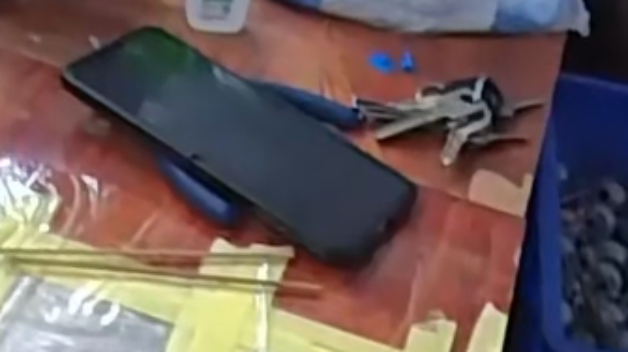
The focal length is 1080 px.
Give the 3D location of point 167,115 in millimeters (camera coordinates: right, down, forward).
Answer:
(-72, -30, 531)

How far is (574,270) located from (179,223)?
1.971 ft

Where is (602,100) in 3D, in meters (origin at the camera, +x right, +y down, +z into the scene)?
(0.300, -0.079, 1.148)

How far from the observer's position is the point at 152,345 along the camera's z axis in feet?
1.447

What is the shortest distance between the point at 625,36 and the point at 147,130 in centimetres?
140.1

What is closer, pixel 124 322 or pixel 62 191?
pixel 124 322

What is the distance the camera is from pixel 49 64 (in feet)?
1.974

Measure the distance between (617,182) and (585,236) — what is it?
111 mm

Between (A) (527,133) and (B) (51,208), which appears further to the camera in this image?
(A) (527,133)

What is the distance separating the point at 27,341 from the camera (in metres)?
0.428

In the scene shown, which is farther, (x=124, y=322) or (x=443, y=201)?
(x=443, y=201)

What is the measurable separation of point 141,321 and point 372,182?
148 mm

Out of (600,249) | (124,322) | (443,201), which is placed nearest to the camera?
(124,322)

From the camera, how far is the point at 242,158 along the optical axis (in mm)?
517

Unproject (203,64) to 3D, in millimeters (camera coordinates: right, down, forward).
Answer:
(-60, -60, 580)

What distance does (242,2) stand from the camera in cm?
65.8

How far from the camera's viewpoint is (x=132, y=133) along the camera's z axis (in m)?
0.532

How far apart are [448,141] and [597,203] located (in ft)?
1.920

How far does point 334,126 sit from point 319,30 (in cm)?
11.5

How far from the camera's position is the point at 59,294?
1.484 ft

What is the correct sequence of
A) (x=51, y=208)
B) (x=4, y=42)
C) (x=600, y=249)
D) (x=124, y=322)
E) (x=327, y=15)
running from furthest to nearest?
(x=600, y=249) > (x=327, y=15) > (x=4, y=42) > (x=51, y=208) > (x=124, y=322)

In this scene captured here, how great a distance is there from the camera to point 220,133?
525 mm

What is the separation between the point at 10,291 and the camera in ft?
1.474
